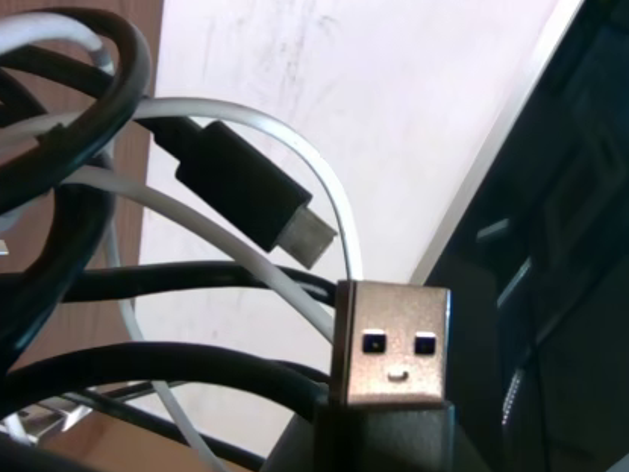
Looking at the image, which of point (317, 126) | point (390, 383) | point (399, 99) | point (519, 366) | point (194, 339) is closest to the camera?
point (390, 383)

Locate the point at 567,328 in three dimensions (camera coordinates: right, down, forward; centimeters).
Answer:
(72.6, 26.6, 133.4)

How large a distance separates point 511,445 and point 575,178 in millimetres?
1064

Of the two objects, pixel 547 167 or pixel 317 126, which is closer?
pixel 317 126

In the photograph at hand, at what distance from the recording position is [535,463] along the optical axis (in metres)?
1.700

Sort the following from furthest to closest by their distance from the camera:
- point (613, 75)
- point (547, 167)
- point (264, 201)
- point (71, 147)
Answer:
point (547, 167) > point (613, 75) > point (264, 201) > point (71, 147)

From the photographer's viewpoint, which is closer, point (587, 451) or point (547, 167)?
point (547, 167)

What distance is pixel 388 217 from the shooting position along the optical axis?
574 millimetres

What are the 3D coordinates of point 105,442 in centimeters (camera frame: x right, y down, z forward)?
(-35.8, 35.7, 89.2)

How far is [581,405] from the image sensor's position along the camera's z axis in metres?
1.490

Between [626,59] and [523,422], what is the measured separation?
3.932 ft

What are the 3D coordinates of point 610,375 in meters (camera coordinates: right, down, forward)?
(0.897, 0.425, 1.394)

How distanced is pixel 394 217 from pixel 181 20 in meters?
0.307

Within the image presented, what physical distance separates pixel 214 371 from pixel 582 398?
1.698 m

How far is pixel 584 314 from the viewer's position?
129.6 cm

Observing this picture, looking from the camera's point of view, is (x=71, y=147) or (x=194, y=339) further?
(x=194, y=339)

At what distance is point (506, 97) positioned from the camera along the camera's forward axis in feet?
1.527

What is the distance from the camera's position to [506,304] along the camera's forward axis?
1.339 metres

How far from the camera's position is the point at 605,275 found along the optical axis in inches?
47.68

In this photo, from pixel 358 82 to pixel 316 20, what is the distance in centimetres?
7.1

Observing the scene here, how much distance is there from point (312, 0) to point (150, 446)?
78.8cm

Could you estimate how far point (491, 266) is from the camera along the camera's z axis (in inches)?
50.03

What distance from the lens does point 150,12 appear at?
1.623 feet
